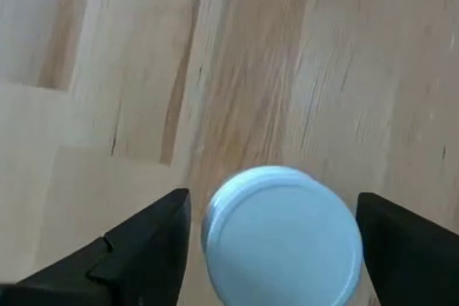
Is the upright white bottle at a distance of less than 5 cm from the tips of the gripper fingers? Return a boolean. True
